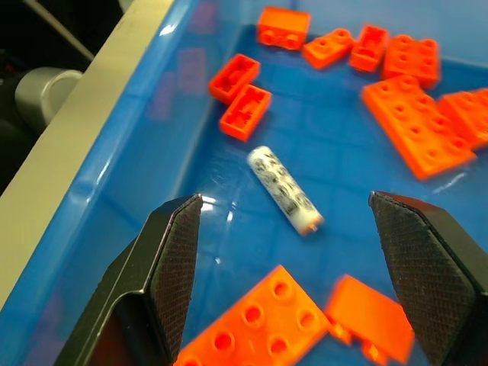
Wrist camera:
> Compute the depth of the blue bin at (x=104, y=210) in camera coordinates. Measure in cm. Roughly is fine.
10 centimetres
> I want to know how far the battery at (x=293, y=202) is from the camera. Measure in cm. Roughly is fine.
15 centimetres
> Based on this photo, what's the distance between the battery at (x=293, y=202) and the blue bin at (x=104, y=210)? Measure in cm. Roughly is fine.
9 centimetres
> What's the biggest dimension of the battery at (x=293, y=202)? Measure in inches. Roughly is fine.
2 inches
